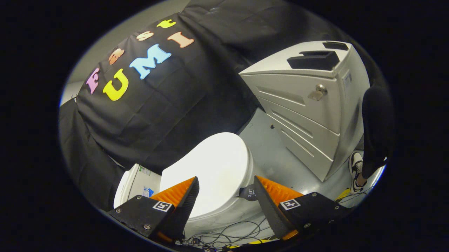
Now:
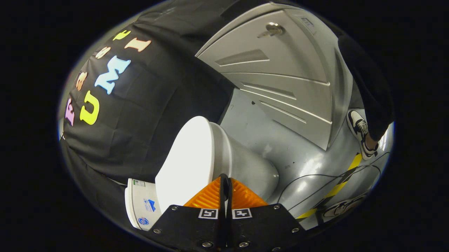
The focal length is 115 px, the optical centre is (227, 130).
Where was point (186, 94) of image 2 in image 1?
[214, 102]
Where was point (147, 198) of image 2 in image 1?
[147, 187]
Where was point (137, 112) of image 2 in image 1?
[163, 105]
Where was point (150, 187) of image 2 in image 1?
[155, 178]
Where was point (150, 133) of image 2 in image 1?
[168, 127]
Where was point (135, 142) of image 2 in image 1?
[150, 132]
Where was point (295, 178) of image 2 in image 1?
hidden
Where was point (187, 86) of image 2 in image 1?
[217, 95]
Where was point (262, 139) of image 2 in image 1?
[271, 161]
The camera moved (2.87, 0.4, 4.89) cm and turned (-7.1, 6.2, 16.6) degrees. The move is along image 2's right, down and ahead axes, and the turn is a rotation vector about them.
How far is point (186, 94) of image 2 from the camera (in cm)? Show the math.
Match in image 1: (214, 102)
Lens distortion: too large to triangulate
Depth ~ 90.5 cm
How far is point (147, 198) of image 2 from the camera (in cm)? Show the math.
Match in image 1: (147, 187)
Lens distortion: too large to triangulate
Depth ~ 27.9 cm
